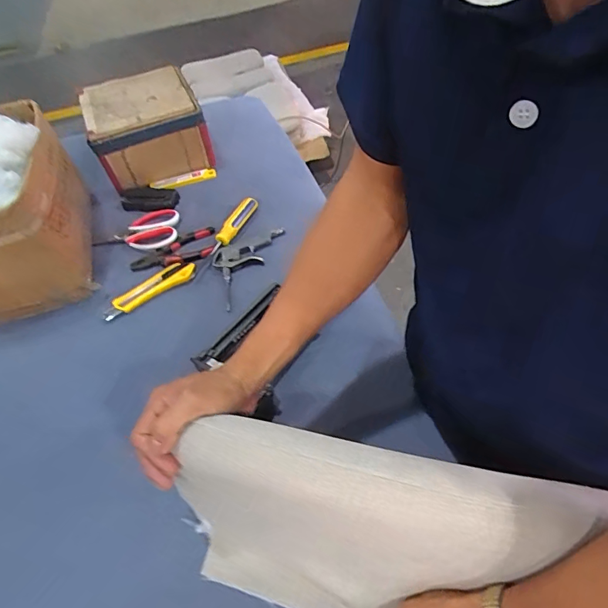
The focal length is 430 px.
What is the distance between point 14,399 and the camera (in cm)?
59.1

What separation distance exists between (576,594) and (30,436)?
0.618 meters

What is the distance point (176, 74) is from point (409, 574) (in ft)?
3.124

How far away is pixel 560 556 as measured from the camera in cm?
30.5

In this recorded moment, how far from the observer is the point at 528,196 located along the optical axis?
0.667ft

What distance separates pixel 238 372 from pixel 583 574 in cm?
29.4

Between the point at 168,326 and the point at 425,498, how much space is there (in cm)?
49.8

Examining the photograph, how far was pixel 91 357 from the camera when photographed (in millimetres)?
641

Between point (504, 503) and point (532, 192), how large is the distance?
22.1cm

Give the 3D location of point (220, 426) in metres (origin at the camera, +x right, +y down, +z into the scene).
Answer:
(-0.071, 0.104, 0.366)

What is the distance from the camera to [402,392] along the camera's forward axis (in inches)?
22.99

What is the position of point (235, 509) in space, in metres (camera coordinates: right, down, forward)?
(-0.062, 0.185, 0.389)

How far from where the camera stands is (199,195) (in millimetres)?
867

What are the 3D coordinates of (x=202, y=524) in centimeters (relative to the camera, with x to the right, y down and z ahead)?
(-11.4, 24.7, 48.3)

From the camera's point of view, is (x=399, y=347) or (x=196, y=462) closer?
(x=196, y=462)

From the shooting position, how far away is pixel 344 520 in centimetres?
33.5

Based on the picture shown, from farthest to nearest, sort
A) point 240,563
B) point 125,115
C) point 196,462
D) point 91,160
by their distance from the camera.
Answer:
point 91,160 → point 125,115 → point 240,563 → point 196,462

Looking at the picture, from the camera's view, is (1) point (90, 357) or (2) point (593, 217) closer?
(2) point (593, 217)

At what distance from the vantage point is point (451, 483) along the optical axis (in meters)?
0.312

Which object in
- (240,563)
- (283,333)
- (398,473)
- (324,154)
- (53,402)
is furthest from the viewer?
(324,154)

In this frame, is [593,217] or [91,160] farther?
[91,160]

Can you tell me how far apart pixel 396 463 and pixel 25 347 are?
578 millimetres

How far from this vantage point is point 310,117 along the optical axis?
206.4 cm
